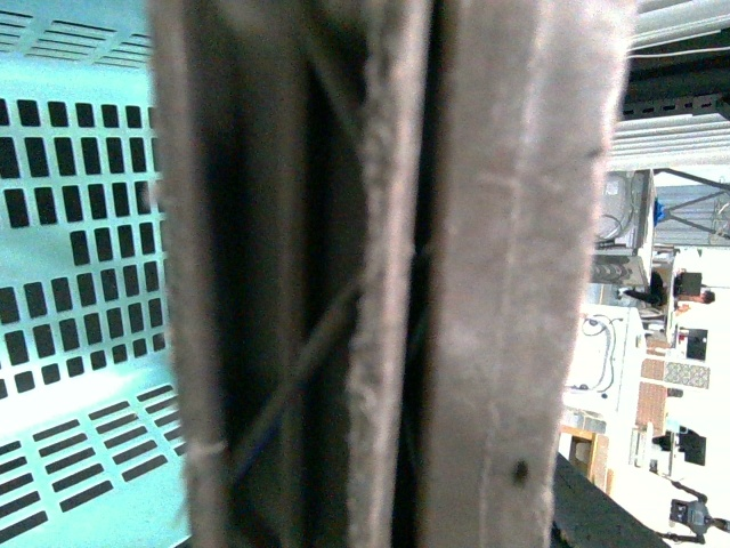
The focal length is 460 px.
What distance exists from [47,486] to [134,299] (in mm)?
114

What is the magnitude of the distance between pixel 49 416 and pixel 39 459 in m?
0.03

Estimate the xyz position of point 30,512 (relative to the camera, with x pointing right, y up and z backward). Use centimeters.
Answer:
(-16.5, -11.5, -22.3)

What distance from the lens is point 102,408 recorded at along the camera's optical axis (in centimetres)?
29.3

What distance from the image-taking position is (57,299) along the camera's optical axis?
26.2 cm

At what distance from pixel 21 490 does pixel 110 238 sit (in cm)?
14.2

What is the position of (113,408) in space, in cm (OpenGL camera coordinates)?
(-16.5, -8.5, -29.7)

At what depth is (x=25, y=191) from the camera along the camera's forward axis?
0.24m

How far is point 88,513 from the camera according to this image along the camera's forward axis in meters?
0.23

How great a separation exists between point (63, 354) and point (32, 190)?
0.320 feet

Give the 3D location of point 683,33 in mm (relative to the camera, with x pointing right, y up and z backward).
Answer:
(416, 320, -589)

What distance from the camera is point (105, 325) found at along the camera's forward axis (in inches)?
11.28

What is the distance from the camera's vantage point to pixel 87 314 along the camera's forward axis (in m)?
0.28

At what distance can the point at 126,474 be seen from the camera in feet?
0.83

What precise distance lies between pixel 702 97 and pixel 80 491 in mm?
791

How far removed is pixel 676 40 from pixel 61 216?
2.412 ft

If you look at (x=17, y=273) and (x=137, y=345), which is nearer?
(x=17, y=273)

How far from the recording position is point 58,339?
0.27 meters

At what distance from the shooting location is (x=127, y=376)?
0.30 meters
